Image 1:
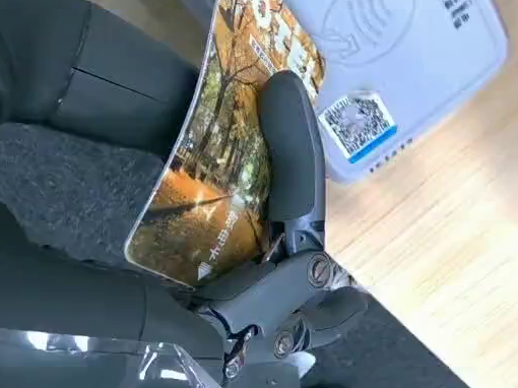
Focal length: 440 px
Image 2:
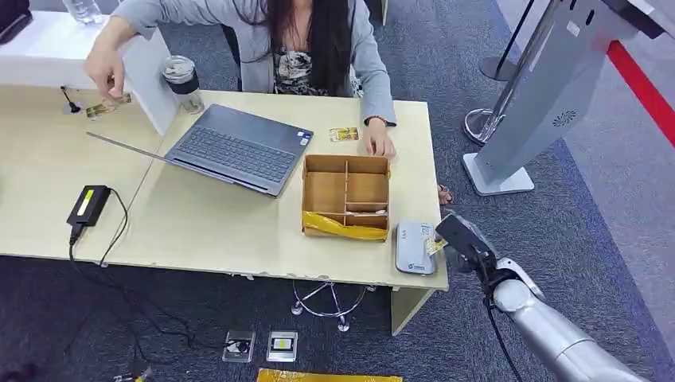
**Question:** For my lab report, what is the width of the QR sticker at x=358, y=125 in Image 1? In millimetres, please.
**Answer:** 22 mm

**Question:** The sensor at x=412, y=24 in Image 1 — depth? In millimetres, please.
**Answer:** 149 mm

